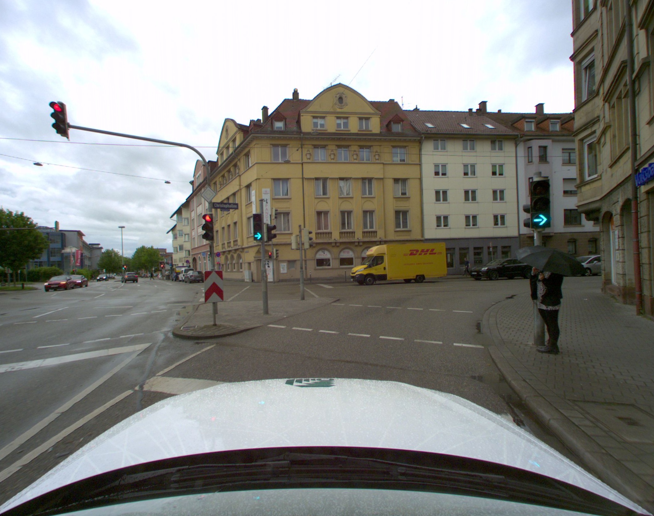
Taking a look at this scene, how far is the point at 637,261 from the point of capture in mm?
8206

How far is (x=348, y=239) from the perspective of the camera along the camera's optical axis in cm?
2899

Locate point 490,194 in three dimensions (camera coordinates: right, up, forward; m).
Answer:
(16.71, 6.39, 32.17)

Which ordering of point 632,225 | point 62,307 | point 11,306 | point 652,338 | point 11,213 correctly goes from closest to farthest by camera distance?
point 652,338 < point 632,225 < point 62,307 < point 11,306 < point 11,213

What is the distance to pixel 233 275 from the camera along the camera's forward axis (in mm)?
34058

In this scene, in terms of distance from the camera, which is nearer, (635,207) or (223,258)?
(635,207)

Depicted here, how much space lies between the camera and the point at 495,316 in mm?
8436

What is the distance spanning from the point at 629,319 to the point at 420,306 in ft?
15.9

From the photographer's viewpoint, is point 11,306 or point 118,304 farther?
point 11,306

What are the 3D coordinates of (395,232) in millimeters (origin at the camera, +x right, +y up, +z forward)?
(6753, 2497, 30307)

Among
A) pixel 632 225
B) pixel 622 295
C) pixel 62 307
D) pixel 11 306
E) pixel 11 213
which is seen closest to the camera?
pixel 632 225

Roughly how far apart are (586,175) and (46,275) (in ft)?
266

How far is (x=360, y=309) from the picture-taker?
1008 centimetres

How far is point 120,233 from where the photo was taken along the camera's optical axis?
52970 millimetres

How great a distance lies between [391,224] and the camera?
99.0 ft

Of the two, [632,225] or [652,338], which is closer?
[652,338]

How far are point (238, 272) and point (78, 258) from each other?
61.6 m

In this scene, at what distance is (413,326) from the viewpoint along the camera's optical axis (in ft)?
24.2

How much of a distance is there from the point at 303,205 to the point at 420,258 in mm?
12284

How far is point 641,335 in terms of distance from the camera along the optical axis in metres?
5.91

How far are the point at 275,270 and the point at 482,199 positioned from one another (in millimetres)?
22408

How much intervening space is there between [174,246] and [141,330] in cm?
6552

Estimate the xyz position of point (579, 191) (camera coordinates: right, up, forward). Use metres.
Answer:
(10.85, 2.85, 13.77)
